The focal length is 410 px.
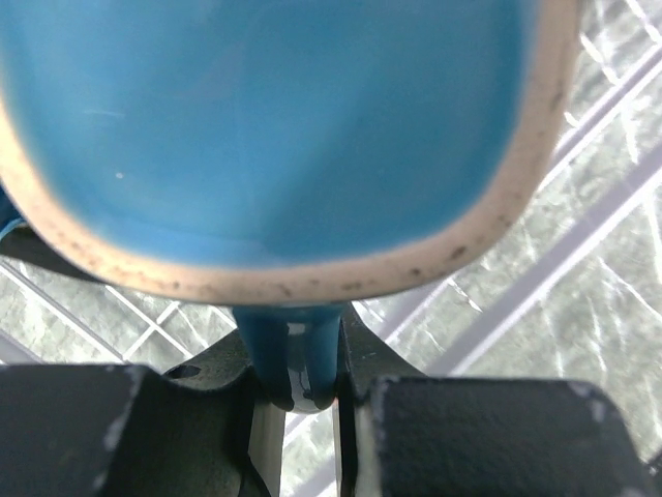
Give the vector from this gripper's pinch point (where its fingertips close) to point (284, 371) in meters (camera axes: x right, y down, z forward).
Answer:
(-0.003, 0.007, -0.066)

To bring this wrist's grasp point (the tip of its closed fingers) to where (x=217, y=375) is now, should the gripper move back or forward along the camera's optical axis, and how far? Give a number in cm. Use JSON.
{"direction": "back", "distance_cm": 7.7}

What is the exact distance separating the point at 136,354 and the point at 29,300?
6.8 centimetres

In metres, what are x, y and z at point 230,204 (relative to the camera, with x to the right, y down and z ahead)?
(-0.014, -0.007, 0.058)

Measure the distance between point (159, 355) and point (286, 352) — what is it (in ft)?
0.653

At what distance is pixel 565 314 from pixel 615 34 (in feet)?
0.549

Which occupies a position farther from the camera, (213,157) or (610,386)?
(610,386)

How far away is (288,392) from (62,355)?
0.219m

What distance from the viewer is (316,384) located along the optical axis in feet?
0.295

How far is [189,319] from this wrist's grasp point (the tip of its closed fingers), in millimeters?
125

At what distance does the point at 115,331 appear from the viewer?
0.796 ft

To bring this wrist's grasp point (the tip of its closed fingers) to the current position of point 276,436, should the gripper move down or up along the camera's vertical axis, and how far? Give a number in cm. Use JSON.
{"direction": "down", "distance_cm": 2.5}

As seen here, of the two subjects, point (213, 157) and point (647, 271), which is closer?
point (213, 157)

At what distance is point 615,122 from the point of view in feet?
0.779

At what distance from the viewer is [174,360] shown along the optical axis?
24.9 centimetres

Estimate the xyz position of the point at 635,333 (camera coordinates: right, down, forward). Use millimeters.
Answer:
(205, 55, 268)

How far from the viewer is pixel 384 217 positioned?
5.9cm

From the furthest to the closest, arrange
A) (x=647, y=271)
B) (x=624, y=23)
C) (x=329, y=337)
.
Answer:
(x=647, y=271) > (x=624, y=23) > (x=329, y=337)

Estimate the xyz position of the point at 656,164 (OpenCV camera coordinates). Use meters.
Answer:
(0.199, -0.053, 0.244)

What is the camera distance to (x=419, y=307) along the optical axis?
0.253m

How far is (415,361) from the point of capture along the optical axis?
0.856ft

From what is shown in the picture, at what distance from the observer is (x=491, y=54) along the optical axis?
0.057 meters

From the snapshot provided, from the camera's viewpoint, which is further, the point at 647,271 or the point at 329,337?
the point at 647,271

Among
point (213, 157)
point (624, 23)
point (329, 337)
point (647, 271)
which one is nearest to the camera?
point (213, 157)

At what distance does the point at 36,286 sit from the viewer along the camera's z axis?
0.768 ft

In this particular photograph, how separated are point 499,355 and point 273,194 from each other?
0.250 meters

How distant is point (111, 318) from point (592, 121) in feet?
1.012
